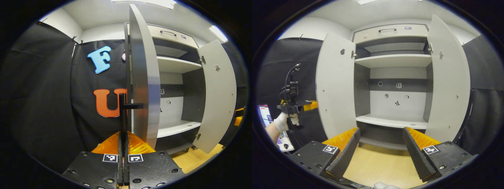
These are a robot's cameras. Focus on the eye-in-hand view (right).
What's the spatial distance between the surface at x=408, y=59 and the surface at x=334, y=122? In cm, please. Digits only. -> 51.4
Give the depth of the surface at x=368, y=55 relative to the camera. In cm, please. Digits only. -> 59.4
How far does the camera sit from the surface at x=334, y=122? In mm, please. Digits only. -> 342
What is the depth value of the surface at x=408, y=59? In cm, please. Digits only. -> 38.2
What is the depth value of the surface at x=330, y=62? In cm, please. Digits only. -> 30.0
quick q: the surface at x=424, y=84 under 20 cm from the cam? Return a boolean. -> false
